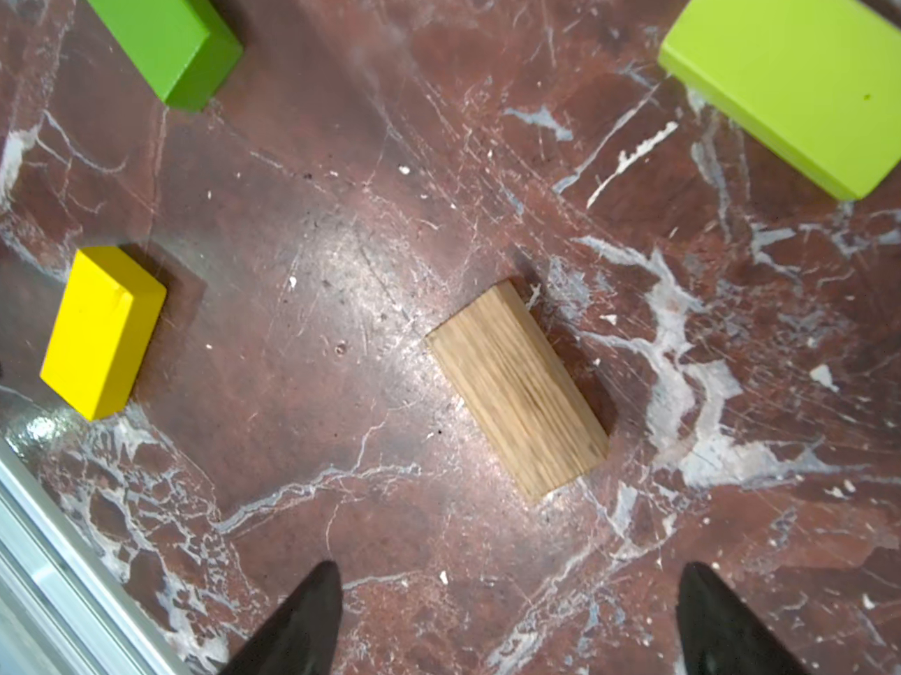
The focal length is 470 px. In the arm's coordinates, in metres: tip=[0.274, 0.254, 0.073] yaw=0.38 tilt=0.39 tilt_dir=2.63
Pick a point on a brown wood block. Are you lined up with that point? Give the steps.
Brown wood block: at (492, 352)
Where the gripper would land: (552, 460)
Error right in the image ≈ -0.019 m
Error up in the image ≈ 0.031 m
Image right, in the arm's axes = (cos(yaw), sin(yaw)) = (cos(0.38), sin(0.38)) = (0.929, 0.371)
Image up, in the arm's axes = (-sin(yaw), cos(yaw)) = (-0.371, 0.929)
Move = error right · image right + error up · image up = -0.019 · (0.929, 0.371) + 0.031 · (-0.371, 0.929) = (-0.029, 0.022) m
New position = tip + move = (0.274, 0.254) + (-0.029, 0.022) = (0.245, 0.276) m
Distance to move = √((-0.029)² + 0.022²) = 0.036 m
Lined up (within 0.02 m)? 0.036 ≥ 0.02, so no
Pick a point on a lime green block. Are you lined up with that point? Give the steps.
Lime green block: at (790, 55)
Where the gripper would land: (552, 460)
Error right in the image ≈ 0.055 m
Error up in the image ≈ 0.104 m
Image right, in the arm's axes = (cos(yaw), sin(yaw)) = (cos(0.38), sin(0.38)) = (0.929, 0.371)
Image up, in the arm's axes = (-sin(yaw), cos(yaw)) = (-0.371, 0.929)
Move = error right · image right + error up · image up = 0.055 · (0.929, 0.371) + 0.104 · (-0.371, 0.929) = (0.013, 0.117) m
New position = tip + move = (0.274, 0.254) + (0.013, 0.117) = (0.287, 0.371) m
Distance to move = √(0.013² + 0.117²) = 0.118 m
Lined up (within 0.02 m)? 0.118 ≥ 0.02, so no
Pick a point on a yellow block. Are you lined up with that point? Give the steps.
Yellow block: at (115, 297)
Where the gripper would land: (552, 460)
Error right in the image ≈ -0.166 m
Error up in the image ≈ 0.040 m
Image right, in the arm's axes = (cos(yaw), sin(yaw)) = (cos(0.38), sin(0.38)) = (0.929, 0.371)
Image up, in the arm's axes = (-sin(yaw), cos(yaw)) = (-0.371, 0.929)
Move = error right · image right + error up · image up = -0.166 · (0.929, 0.371) + 0.040 · (-0.371, 0.929) = (-0.169, -0.024) m
New position = tip + move = (0.274, 0.254) + (-0.169, -0.024) = (0.105, 0.230) m
Distance to move = √((-0.169)² + (-0.024)²) = 0.171 m
Lined up (within 0.02 m)? 0.171 ≥ 0.02, so no
